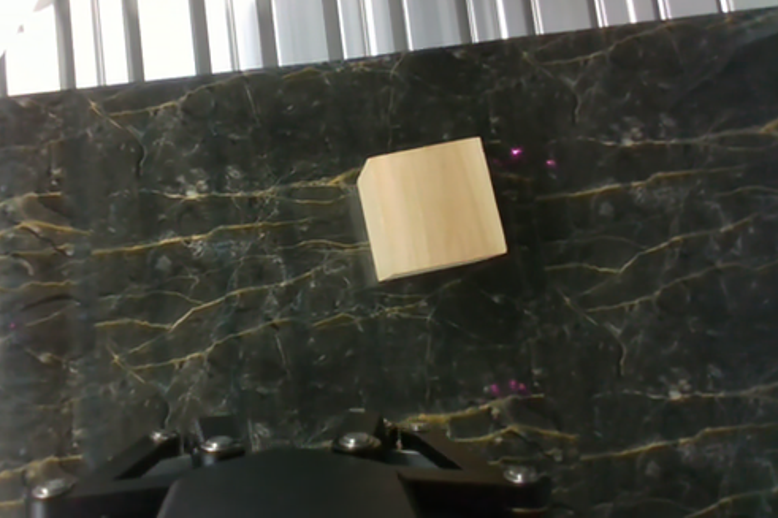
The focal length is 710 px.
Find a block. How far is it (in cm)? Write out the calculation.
Position in the image: (431, 217)
Edge pixels: (366, 221), (493, 195)
Size in the image = sqrt((493 - 366)^2 + (221 - 195)^2) = 130 px
True size: about 7.0 cm
Depth = focal length * true size / size in the image = 710 * 7.0 / 130 = 38.2 cm
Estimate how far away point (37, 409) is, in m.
0.39
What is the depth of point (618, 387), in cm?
40.2
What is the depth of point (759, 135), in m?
0.42
